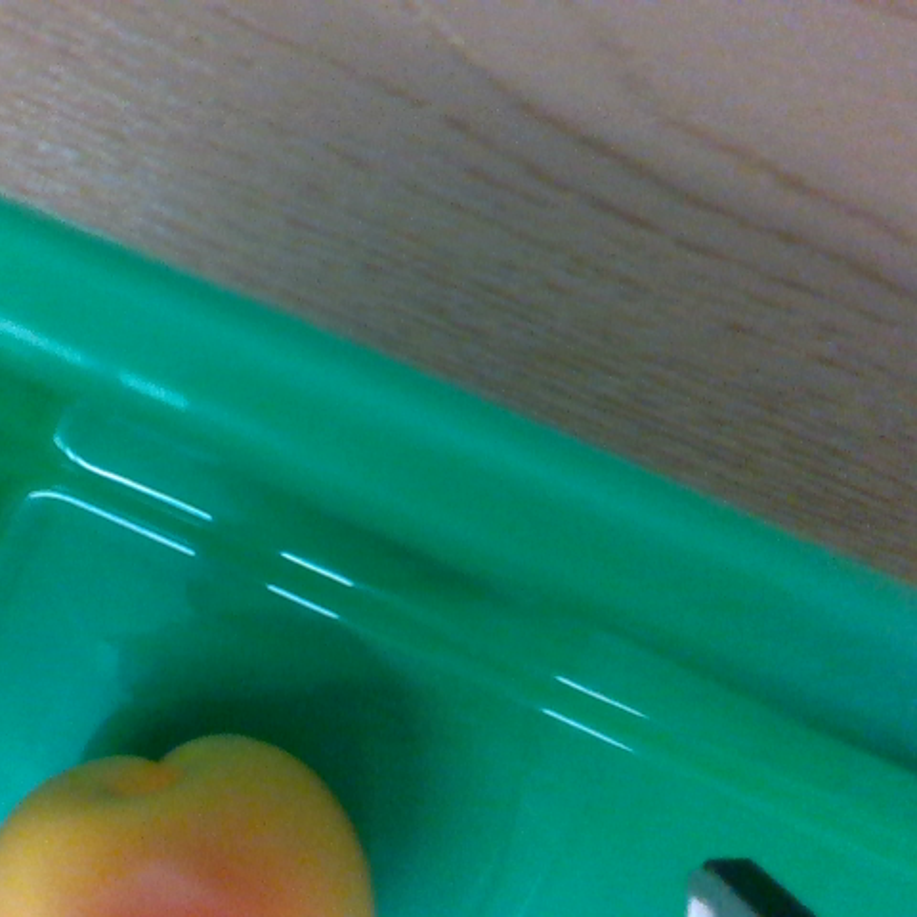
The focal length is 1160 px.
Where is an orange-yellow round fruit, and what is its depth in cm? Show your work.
Location: (218, 830)
Opposite edges: (2, 826), (350, 826)
Span in the image = 350 - 2 = 348 px
Actual span: about 5.4 cm
Depth = focal length * actual span / span in the image = 1160 * 5.4 / 348 = 18.0 cm
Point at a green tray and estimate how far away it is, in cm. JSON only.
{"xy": [48, 505], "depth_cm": 21.8}
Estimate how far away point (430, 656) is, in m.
0.214
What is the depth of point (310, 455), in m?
0.090
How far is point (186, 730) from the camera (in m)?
0.217
